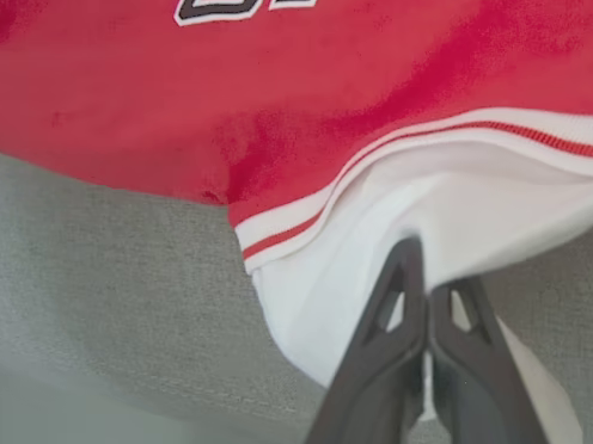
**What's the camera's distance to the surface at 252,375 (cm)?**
21.9 centimeters

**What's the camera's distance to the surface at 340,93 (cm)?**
17.5 centimeters

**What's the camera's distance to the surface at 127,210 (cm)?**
25.3 centimeters

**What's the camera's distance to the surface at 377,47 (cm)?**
17.1 centimeters

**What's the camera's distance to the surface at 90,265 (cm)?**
26.9 centimeters

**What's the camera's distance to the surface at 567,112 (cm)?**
12.3 centimeters

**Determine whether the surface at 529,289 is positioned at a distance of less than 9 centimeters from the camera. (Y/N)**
N

